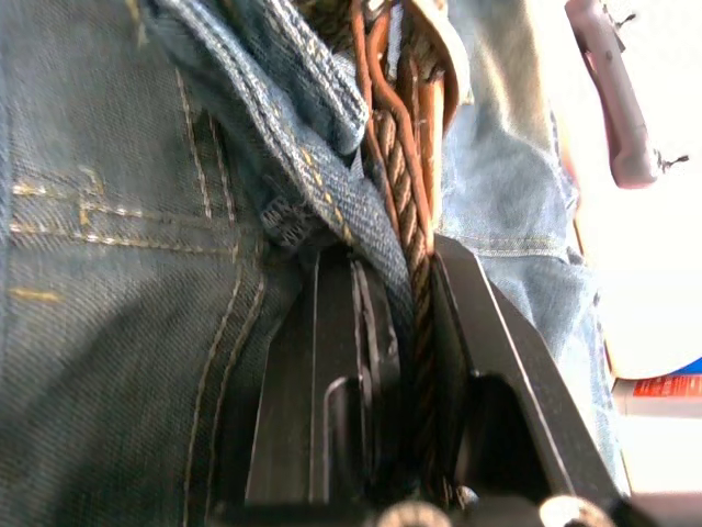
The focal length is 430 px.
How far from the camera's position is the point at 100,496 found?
67 millimetres

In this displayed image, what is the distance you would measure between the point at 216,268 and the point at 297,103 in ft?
0.121

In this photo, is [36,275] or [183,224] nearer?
[36,275]

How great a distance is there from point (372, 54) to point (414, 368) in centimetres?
5.7

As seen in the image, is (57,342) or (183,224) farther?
(183,224)

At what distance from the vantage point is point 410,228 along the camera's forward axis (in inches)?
2.99

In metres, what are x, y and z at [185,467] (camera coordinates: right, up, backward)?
(-0.029, -0.036, -0.075)

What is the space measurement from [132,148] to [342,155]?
45 millimetres

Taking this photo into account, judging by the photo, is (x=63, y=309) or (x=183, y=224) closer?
(x=63, y=309)

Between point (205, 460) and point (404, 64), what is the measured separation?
8.2cm

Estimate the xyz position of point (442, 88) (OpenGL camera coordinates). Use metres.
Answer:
(0.018, 0.033, -0.084)

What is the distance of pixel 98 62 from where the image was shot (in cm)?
9.0

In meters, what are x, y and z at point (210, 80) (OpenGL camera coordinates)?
(-0.023, 0.029, -0.070)

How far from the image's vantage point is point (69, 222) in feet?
0.244

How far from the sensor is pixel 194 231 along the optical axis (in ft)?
0.293

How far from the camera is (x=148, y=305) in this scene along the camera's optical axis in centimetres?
7.7

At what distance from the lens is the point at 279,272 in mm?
96

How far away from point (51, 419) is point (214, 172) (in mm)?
56

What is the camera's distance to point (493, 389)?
0.058 m

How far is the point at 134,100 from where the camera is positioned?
92 millimetres
